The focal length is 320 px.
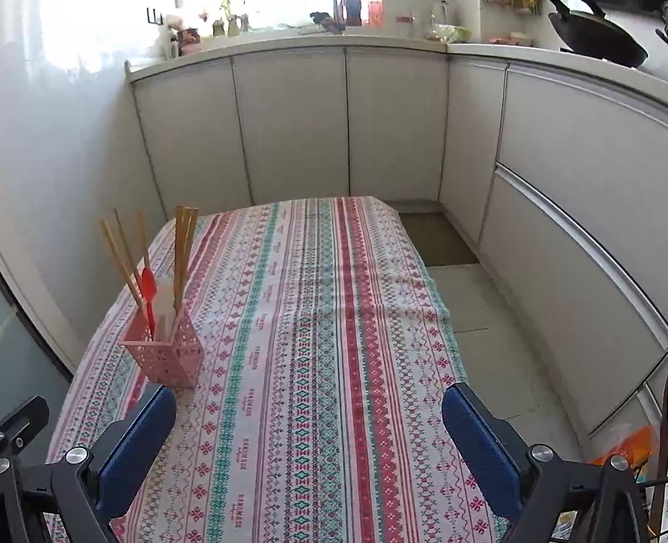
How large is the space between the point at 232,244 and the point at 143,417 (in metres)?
0.623

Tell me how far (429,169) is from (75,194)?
4.214ft

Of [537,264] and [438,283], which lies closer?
[537,264]

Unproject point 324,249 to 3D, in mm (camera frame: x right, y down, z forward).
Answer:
(-19, -44, 644)

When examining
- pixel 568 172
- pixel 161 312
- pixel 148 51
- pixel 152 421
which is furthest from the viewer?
pixel 148 51

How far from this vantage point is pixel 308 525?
252 mm

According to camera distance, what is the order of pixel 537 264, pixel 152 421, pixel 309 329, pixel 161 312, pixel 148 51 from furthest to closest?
1. pixel 148 51
2. pixel 537 264
3. pixel 309 329
4. pixel 161 312
5. pixel 152 421

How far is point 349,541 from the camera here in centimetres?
23.7

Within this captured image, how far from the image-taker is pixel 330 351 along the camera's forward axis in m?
0.440

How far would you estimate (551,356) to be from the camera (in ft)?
2.205

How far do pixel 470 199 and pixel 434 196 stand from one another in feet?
0.950

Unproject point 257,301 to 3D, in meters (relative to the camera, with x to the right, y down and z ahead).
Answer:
(-0.130, 0.050, 0.531)

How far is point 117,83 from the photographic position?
790mm

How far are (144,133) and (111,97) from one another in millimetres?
255

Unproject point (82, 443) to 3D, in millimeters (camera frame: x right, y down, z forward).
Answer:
(-346, 233, 290)

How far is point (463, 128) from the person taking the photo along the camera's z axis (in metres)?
1.017

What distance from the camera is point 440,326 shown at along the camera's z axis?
0.470 m

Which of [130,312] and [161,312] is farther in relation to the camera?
[130,312]

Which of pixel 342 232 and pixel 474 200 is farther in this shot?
pixel 474 200

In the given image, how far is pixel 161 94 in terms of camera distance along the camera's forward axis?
945 mm

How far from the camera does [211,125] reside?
3.475ft

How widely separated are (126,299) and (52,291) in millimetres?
263

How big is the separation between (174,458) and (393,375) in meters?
0.304
